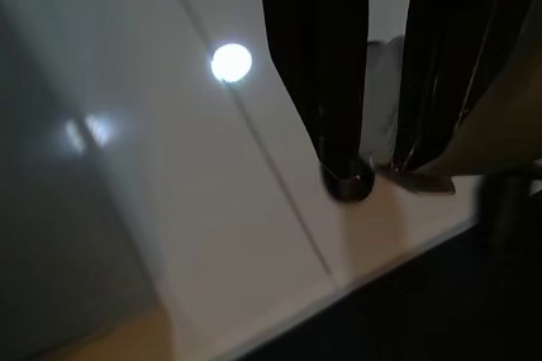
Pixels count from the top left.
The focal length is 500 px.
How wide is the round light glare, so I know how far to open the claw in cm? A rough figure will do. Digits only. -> 6
